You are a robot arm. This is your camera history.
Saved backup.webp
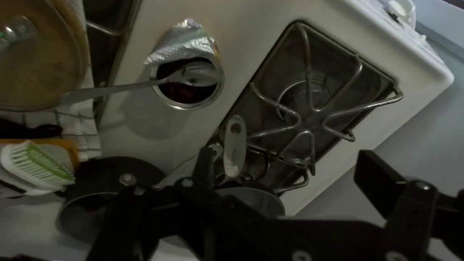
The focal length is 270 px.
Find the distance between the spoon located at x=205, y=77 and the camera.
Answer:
approx. 12 inches
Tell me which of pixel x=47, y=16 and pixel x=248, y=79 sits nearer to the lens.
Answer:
pixel x=47, y=16
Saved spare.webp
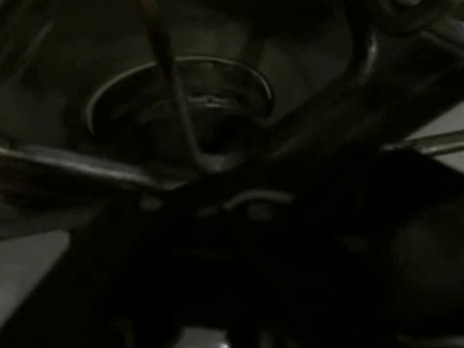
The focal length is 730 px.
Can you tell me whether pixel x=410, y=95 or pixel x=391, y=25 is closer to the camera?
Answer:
pixel x=391, y=25
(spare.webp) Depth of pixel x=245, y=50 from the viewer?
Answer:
approx. 12 inches
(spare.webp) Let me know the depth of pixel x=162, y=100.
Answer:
approx. 12 inches
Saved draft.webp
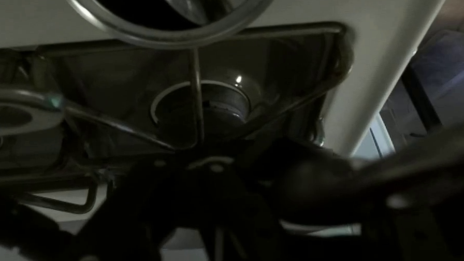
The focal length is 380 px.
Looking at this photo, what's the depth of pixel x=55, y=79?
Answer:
approx. 11 inches
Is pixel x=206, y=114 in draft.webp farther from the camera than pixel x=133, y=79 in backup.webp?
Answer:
no
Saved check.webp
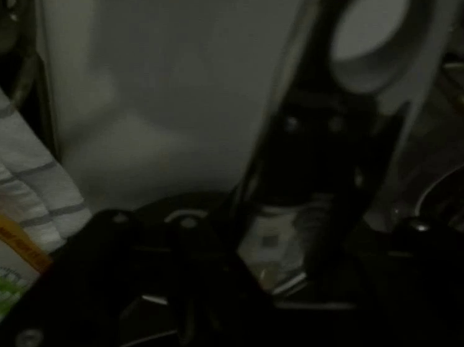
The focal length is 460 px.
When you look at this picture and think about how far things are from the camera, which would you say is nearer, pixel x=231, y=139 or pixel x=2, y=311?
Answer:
pixel x=2, y=311
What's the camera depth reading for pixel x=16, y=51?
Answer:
approx. 7 inches
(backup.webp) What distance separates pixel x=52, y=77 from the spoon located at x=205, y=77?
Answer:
approx. 7 inches
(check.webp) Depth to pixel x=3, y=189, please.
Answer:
approx. 7 inches
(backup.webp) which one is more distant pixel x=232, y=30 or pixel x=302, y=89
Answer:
pixel x=302, y=89
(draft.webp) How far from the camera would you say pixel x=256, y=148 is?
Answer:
approx. 6 inches
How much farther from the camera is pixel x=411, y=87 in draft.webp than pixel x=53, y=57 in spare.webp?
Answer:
47 inches
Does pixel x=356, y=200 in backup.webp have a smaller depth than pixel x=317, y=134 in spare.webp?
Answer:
no
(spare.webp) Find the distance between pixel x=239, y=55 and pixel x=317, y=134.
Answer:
approx. 2 inches
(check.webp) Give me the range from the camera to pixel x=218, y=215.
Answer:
approx. 5 inches
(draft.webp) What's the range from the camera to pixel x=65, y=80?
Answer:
approx. 11 inches
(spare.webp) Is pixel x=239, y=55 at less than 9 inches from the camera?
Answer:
no
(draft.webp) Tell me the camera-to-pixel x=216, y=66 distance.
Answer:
approx. 11 inches
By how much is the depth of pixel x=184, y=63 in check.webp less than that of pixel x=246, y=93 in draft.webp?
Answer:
5 inches
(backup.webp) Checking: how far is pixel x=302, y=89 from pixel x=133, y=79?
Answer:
approx. 10 inches
